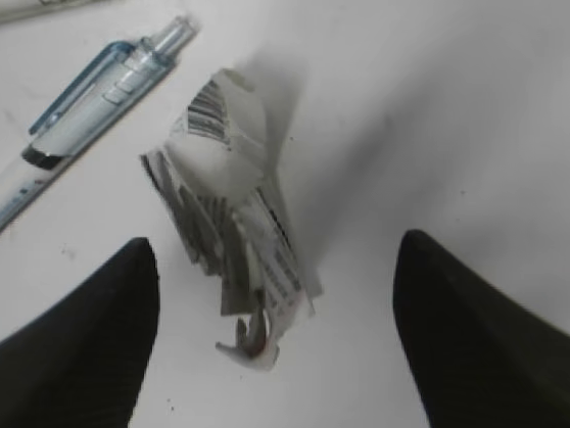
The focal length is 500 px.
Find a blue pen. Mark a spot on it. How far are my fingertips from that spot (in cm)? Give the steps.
Where the fingertips would meet: pixel (277, 272), depth ≈ 12.1 cm
Blue pen: pixel (127, 70), depth ≈ 14.0 cm
Forward = object depth - fingertip depth = 14.0 - 12.1 = 1.9 cm
Right of the fingertips ≈ -4.2 cm
Down from the fingertips ≈ -5.2 cm
Straight-line distance = sqrt(forward^2 + right^2 + down^2) = sqrt(1.9^2 + (-4.2)^2 + (-5.2)^2) = 6.9 cm
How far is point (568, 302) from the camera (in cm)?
16.5
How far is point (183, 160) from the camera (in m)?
0.152
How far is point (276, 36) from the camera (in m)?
0.138
